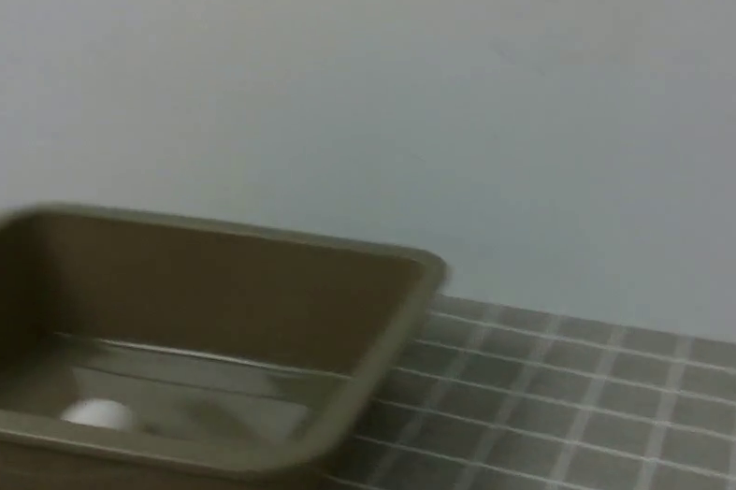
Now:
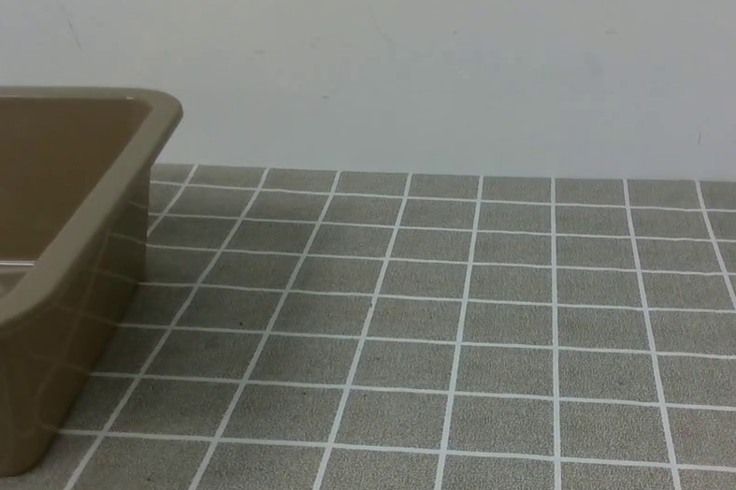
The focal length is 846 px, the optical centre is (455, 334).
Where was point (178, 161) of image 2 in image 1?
hidden
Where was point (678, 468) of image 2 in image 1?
out of view
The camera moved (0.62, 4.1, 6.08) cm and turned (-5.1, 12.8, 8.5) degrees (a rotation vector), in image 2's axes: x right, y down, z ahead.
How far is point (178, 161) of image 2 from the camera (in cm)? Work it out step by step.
In image 1: hidden, so can't triangulate
Depth ≈ 63.1 cm
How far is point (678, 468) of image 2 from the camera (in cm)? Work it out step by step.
In image 1: out of view, so can't triangulate
Depth ≈ 37.4 cm
